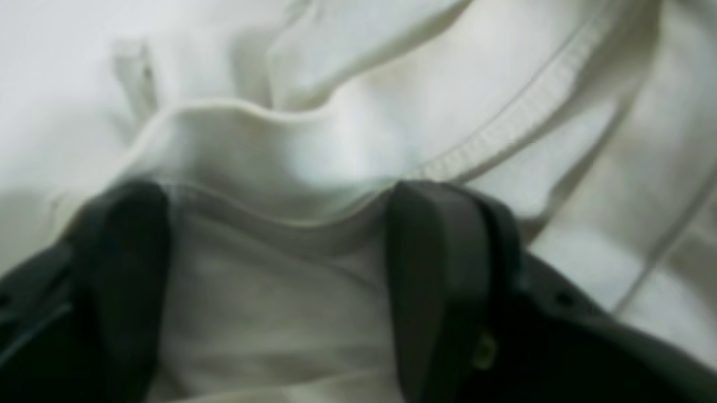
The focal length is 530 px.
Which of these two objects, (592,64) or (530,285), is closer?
(530,285)

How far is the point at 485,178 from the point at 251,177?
5.4cm

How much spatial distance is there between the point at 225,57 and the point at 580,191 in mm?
87

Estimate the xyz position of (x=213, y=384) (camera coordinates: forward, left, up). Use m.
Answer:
(0.101, 0.029, -0.037)

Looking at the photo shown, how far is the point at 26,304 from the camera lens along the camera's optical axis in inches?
2.72

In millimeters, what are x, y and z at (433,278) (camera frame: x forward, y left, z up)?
(88, -12, -13)

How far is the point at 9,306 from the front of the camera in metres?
0.069

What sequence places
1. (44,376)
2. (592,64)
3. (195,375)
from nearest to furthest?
(44,376) < (195,375) < (592,64)

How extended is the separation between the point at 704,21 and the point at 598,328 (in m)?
0.104

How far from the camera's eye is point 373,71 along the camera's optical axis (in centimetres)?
12.3

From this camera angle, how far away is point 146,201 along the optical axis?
0.096 meters

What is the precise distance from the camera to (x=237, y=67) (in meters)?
0.118

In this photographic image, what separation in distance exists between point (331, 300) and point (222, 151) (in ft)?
0.126

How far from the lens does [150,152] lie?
105 mm

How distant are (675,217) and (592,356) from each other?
78mm

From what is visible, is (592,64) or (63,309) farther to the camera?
(592,64)

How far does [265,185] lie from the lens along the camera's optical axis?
10.9 centimetres

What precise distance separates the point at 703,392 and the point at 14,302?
8.8 centimetres

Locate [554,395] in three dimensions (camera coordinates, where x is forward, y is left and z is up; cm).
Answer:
(7.8, -2.8, -2.8)

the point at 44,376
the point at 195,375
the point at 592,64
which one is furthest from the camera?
the point at 592,64

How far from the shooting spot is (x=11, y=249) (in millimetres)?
103

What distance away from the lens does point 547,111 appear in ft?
0.440

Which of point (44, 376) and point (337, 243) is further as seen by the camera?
point (337, 243)
